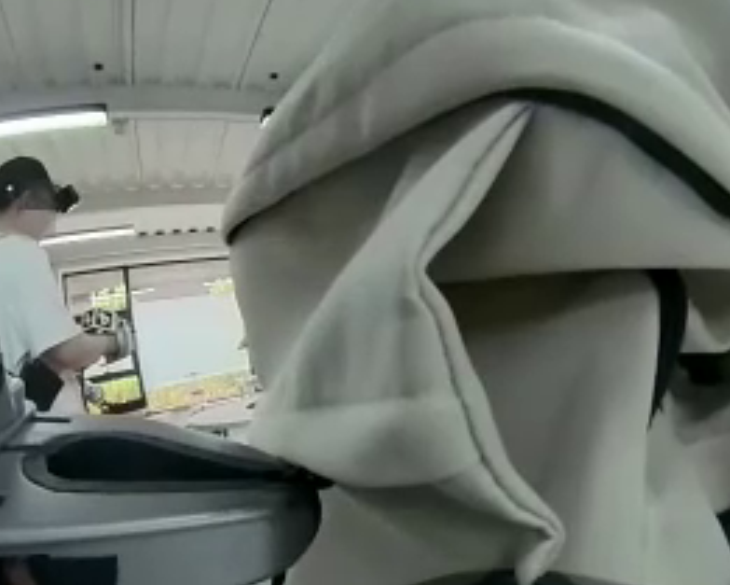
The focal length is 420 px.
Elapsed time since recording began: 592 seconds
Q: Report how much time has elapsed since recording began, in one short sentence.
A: 592 seconds have elapsed since recording began.
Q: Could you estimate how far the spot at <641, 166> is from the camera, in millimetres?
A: Approx. 84 millimeters.
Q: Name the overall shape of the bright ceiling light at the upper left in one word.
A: Rectangular
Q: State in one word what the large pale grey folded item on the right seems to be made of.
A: Fabric
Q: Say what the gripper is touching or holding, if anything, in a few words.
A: Possibly the pale grey fabric
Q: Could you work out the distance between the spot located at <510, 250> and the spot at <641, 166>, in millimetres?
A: Approx. 41 millimeters.
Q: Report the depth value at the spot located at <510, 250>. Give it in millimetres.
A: Approx. 112 millimeters.
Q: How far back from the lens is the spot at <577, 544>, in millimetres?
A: Approx. 95 millimeters.
